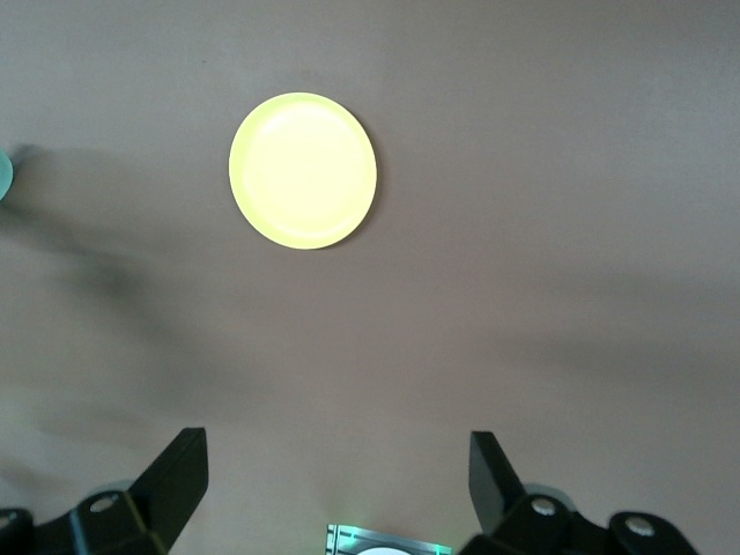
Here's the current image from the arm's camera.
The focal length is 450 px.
the yellow plate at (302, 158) left/right from fingers	Left: 2.8 inches
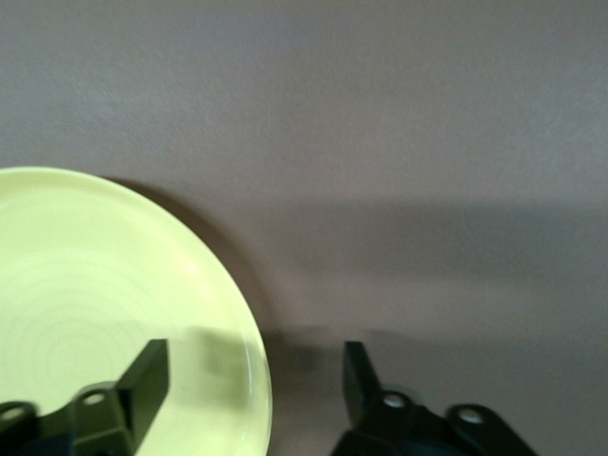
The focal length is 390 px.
the yellow plate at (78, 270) left/right from fingers	Left: 3.1 inches
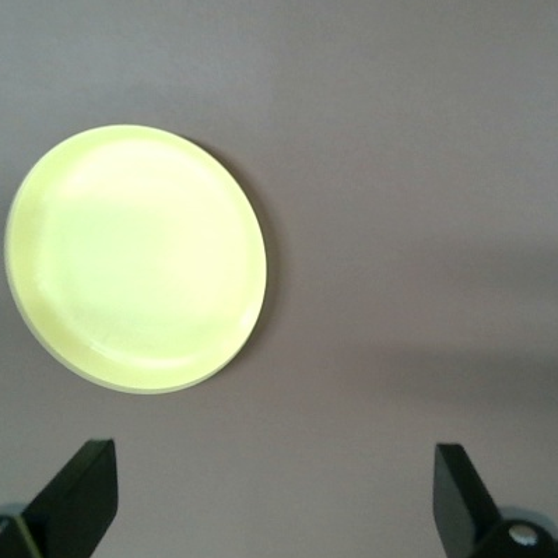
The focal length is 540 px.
the yellow plate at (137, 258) left/right from fingers	Left: 4.5 inches
